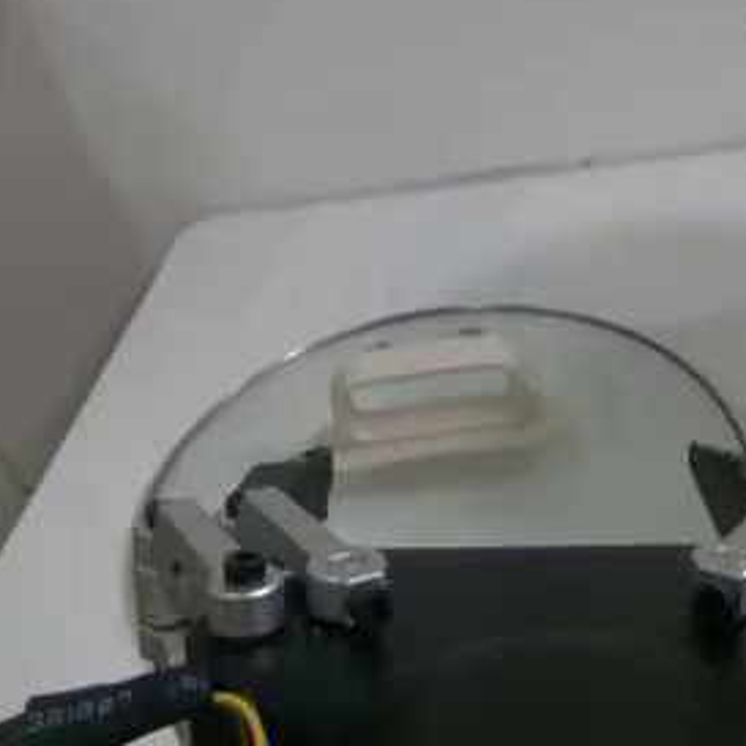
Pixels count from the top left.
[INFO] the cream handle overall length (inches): 4
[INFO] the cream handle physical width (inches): 2
